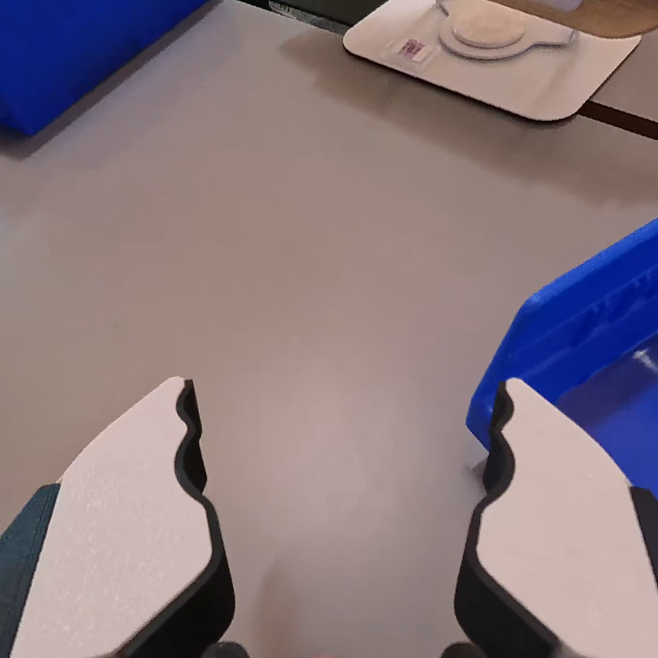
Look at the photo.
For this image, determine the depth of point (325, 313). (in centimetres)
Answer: 30 cm
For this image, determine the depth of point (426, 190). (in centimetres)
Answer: 35 cm
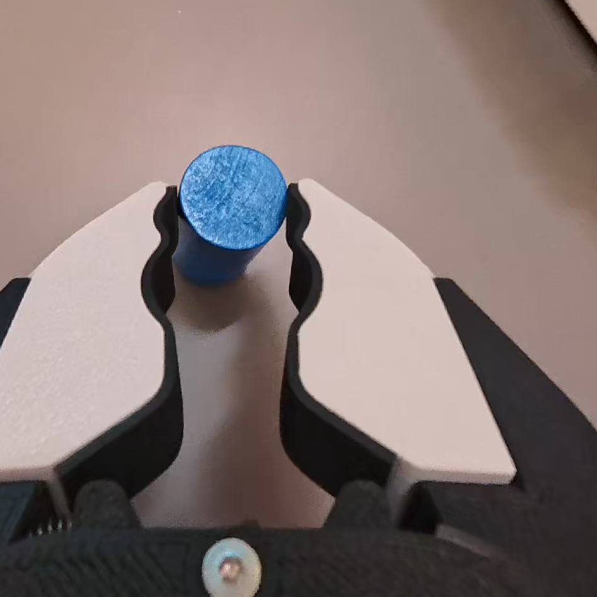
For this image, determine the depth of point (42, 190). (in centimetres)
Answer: 18 cm
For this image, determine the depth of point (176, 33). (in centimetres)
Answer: 20 cm
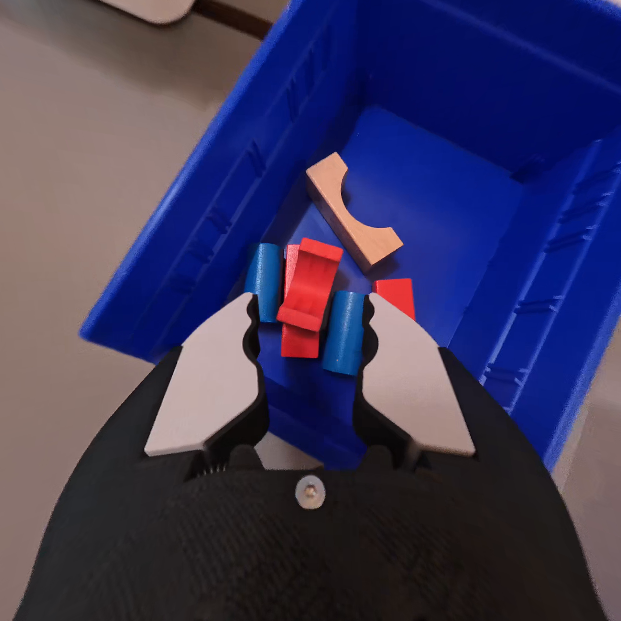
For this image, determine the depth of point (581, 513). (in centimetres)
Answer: 23 cm
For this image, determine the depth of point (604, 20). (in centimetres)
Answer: 14 cm
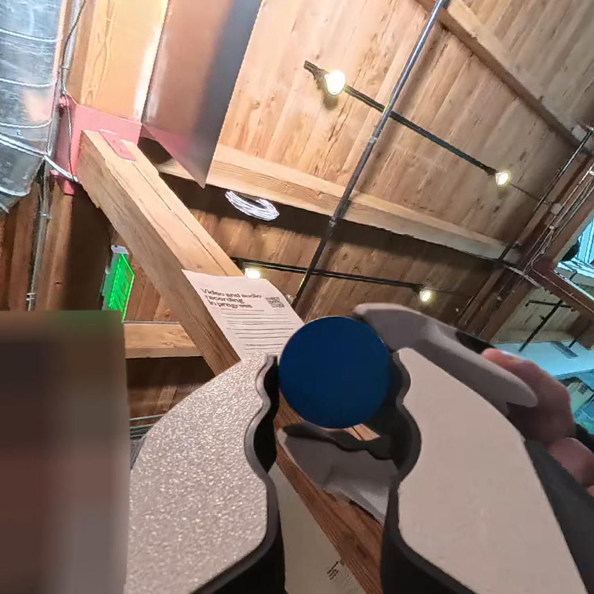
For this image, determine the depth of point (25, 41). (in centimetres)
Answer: 159 cm
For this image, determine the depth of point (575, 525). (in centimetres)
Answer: 7 cm
